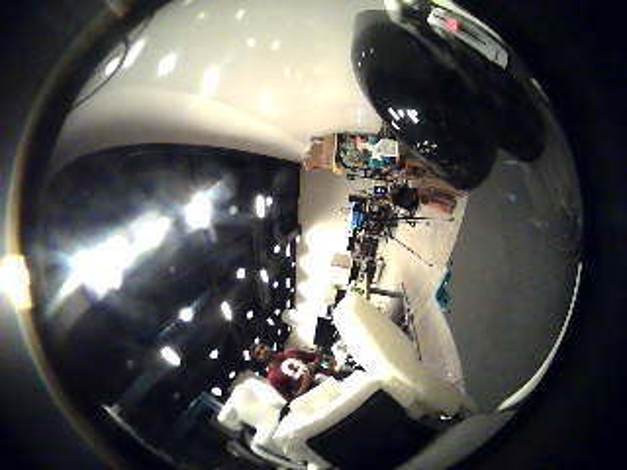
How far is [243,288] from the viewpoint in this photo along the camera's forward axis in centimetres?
394.9

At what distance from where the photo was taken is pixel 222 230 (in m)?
3.11

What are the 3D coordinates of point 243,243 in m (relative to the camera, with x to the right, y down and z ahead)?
(-1.838, 0.329, 3.768)

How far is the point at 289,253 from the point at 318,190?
2658 mm

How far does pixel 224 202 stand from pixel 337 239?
12.306 feet

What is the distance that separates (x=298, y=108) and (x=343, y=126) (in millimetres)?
576

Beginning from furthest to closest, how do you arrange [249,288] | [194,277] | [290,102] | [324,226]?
[324,226]
[249,288]
[194,277]
[290,102]

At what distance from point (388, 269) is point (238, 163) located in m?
4.35

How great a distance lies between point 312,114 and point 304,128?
444mm

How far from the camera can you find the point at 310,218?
5.60 m

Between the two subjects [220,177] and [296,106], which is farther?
[220,177]

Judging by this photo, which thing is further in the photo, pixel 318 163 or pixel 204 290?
pixel 204 290

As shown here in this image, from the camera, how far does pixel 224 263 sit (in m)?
3.26

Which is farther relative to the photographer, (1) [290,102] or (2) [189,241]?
(2) [189,241]

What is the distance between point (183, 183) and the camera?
2111 millimetres

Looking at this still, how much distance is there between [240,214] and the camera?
11.471ft

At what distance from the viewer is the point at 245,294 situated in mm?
4047

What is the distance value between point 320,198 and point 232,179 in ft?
10.01

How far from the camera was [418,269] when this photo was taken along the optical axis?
5.908ft

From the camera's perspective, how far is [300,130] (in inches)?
67.84

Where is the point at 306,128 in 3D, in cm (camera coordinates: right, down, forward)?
(-6.8, -132.1, 164.3)

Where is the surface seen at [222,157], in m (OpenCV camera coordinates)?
(-1.973, -1.634, 2.725)

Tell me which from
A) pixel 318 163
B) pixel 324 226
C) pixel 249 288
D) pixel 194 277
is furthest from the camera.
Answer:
pixel 324 226
